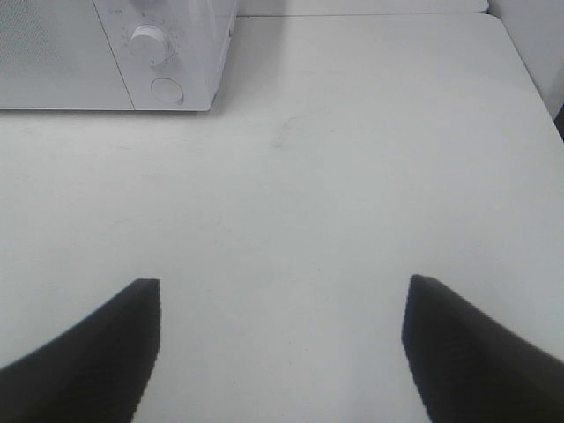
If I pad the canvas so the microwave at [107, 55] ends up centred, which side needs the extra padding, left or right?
Left.
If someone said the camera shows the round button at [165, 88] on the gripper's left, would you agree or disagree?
Agree.
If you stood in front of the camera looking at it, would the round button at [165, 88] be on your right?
Yes.
